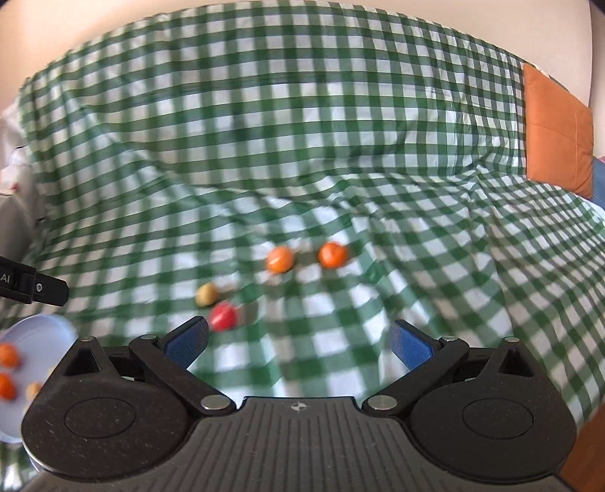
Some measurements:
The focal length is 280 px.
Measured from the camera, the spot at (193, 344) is 11 cm away.
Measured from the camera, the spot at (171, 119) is 49 cm away.
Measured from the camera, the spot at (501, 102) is 60 cm away.
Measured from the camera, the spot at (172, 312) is 33 cm away.
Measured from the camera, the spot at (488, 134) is 62 cm away.
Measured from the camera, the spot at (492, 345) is 26 cm away.
